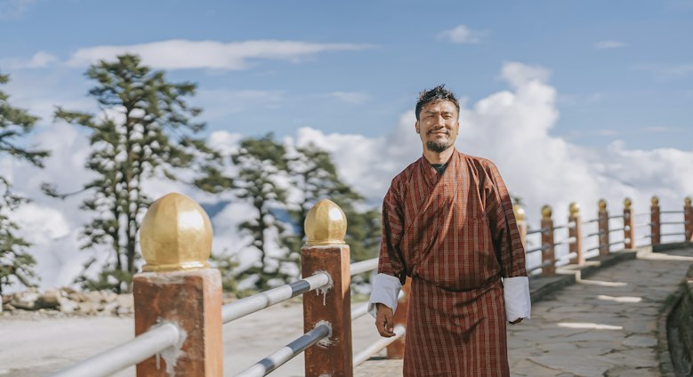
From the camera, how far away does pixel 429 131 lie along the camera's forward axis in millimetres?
3216

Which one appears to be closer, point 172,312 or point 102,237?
point 172,312

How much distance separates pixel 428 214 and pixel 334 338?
102cm

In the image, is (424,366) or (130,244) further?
(130,244)

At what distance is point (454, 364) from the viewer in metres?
3.25

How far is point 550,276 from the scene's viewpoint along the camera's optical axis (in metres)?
10.7

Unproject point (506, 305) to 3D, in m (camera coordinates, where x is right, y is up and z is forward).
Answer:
(0.74, -0.54, 3.23)

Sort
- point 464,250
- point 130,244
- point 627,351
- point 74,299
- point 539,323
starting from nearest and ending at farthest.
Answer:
1. point 464,250
2. point 627,351
3. point 539,323
4. point 74,299
5. point 130,244

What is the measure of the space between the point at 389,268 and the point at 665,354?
12.7 feet

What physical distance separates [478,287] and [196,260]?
1.51 meters

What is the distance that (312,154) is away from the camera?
2459 centimetres

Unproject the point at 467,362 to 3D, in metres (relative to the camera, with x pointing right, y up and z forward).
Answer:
(0.56, -0.80, 3.21)

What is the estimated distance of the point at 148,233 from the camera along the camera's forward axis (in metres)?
2.06

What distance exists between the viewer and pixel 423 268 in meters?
3.20

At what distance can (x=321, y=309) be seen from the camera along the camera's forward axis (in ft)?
12.3

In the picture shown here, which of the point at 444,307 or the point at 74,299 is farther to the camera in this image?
the point at 74,299

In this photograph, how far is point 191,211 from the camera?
6.85 ft

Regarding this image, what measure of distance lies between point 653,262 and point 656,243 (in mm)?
3914

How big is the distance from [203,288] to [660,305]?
8020 mm

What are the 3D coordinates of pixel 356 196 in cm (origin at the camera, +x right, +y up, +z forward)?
(36, -31, 2572)

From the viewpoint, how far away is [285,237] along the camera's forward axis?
23518 mm

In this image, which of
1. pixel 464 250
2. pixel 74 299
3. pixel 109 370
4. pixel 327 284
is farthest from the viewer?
pixel 74 299

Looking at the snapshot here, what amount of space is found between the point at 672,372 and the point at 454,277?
3286 millimetres
